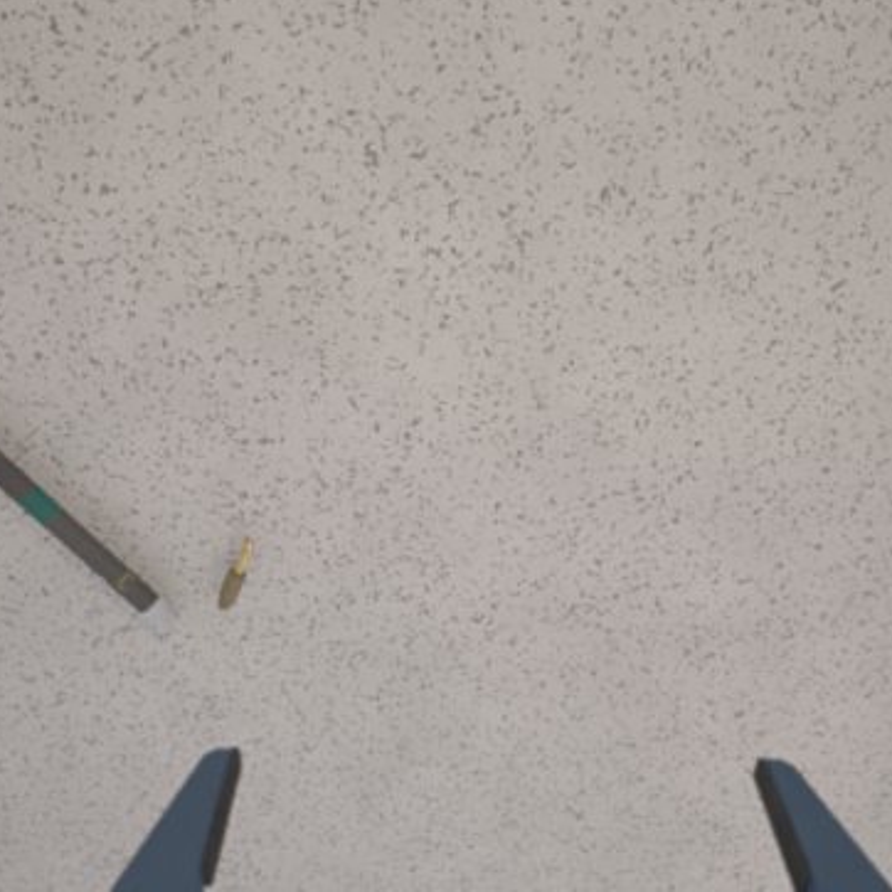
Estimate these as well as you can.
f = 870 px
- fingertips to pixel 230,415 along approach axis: 8 inches
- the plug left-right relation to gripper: Left
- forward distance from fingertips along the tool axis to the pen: 8 inches
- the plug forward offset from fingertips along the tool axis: 8 inches
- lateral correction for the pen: Left
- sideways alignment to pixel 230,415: Left 4 inches
